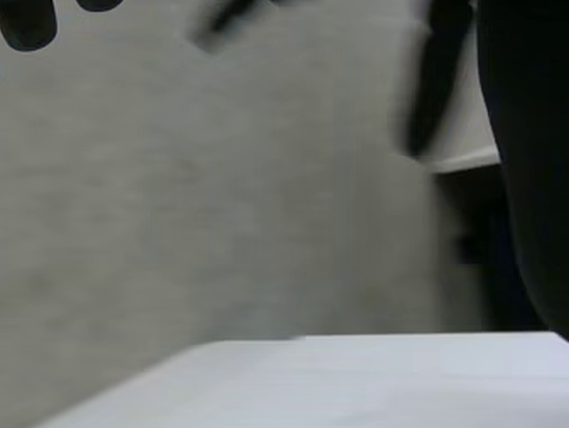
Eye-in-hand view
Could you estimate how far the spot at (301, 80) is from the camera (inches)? approx. 52 in
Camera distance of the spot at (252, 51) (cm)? approx. 121 cm
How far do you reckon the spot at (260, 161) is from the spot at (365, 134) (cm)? approx. 41 cm
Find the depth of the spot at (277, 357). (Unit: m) approx. 0.83 m
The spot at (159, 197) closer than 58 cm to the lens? no
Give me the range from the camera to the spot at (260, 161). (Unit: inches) approx. 47 in
